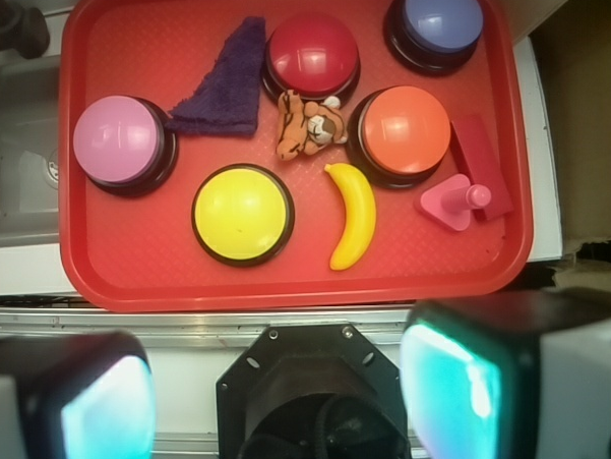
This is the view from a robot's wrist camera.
What's the camera depth reading for the spot at pixel [357, 324] in mm?
Answer: about 280 mm
What distance separates the orange button at [407, 130] from the camera in mm?
Answer: about 266 mm
What's the as-the-crow-flies distance from the toy at [306, 126] to the orange button at [407, 130] in mm?
Answer: about 79 mm
